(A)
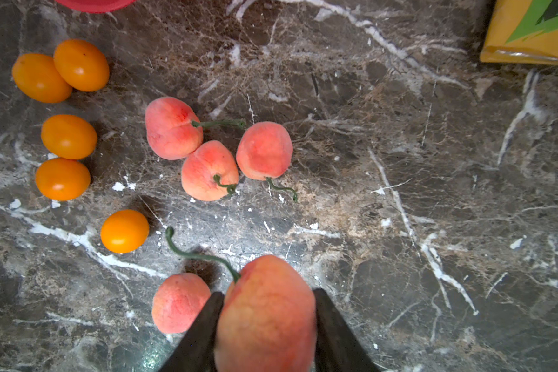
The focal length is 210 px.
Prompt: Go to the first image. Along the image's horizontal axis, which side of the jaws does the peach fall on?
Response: Left

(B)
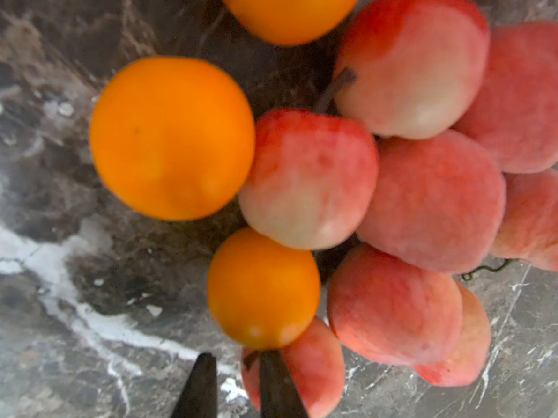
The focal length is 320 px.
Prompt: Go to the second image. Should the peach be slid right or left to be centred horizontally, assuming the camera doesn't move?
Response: Left

